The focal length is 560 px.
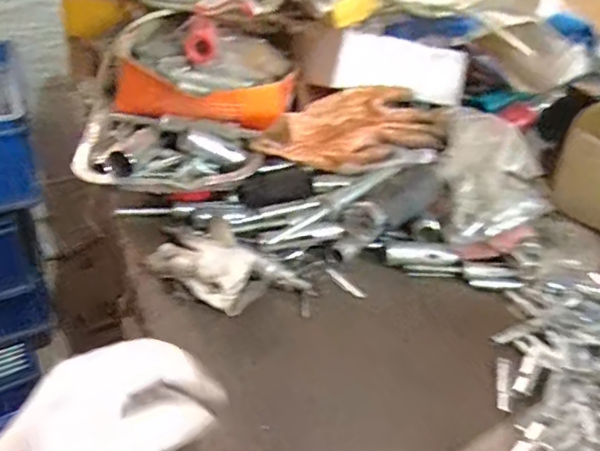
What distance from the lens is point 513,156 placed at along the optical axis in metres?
0.592

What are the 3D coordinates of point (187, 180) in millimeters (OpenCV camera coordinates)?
(-111, -45, 549)

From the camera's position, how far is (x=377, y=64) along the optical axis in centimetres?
64.4

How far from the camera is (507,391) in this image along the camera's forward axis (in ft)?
1.474

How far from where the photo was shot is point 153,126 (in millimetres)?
573

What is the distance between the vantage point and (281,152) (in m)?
0.577

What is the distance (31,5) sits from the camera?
99.0 cm

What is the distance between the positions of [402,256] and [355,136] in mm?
143

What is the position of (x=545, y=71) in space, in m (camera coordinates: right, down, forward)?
(0.282, -0.177, 0.658)

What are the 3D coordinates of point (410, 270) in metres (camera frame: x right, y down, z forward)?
(0.108, 0.044, 0.554)

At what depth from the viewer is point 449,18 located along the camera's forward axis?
62.6 centimetres

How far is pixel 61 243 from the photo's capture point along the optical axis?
4.454ft

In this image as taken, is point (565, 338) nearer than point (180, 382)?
No

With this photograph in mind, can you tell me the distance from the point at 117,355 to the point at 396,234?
0.326m

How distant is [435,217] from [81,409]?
1.281 feet

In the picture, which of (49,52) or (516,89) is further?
(49,52)

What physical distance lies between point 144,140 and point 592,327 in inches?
17.83

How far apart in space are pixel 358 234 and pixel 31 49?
852 millimetres

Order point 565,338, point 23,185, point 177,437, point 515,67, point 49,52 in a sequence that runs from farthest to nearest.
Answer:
1. point 49,52
2. point 23,185
3. point 515,67
4. point 565,338
5. point 177,437

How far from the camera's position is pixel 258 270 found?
499 millimetres

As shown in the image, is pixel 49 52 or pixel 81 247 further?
pixel 81 247

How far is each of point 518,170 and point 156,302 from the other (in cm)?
39.8

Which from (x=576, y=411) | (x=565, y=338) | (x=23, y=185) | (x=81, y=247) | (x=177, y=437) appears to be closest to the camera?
(x=177, y=437)
